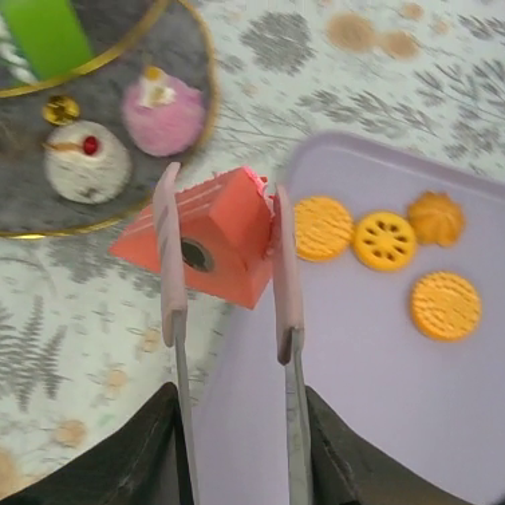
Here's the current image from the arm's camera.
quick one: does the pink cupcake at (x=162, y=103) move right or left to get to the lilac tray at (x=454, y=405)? Right
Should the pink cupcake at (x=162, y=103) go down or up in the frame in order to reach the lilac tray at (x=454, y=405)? Down
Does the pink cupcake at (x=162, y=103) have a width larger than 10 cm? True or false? False
